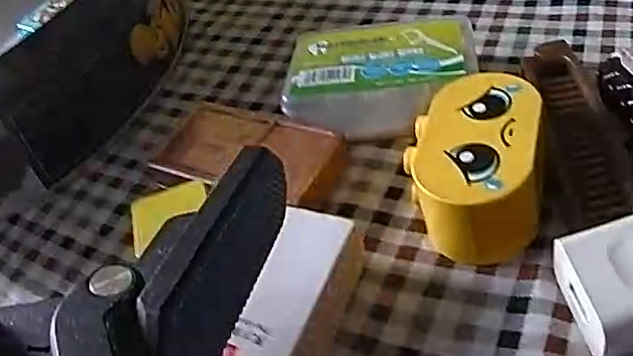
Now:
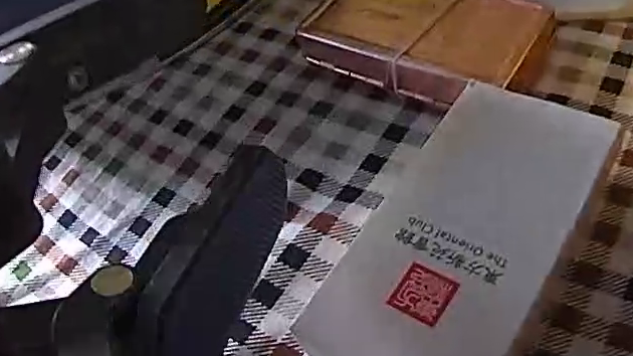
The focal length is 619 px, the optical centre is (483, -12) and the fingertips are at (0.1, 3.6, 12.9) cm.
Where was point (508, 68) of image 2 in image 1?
[300, 187]
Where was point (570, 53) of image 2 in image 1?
[362, 168]
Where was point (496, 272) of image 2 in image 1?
[263, 338]
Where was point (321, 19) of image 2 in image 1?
[166, 151]
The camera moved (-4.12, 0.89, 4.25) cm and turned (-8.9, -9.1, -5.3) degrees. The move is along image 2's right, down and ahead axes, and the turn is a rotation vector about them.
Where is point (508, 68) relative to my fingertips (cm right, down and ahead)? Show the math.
In image 1: (300, 187)
Lens distortion: too large to triangulate
Estimated depth ≈ 17.0 cm
Right of the camera = (x - centre x) · depth / focal length = (508 - 483) · 17.0 / 619 = 0.7 cm
Down from the camera = (y - centre y) · depth / focal length = (68 - (-12)) · 17.0 / 619 = 2.2 cm
Offset = (right, down, depth) - fingertips = (0.7, 2.2, 17.0) - (0.1, 3.6, 12.9) = (0.6, -1.4, 4.1) cm
Is that point where the fingertips would close? no
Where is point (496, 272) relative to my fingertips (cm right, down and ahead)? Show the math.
In image 1: (263, 338)
Lens distortion: too large to triangulate
Estimated depth ≈ 11.2 cm
Right of the camera ≈ 0.3 cm
Down from the camera ≈ 5.5 cm
Offset = (right, down, depth) - fingertips = (0.3, 5.5, 11.2) - (0.1, 3.6, 12.9) = (0.2, 1.9, -1.7) cm
Is that point where the fingertips would close? maybe
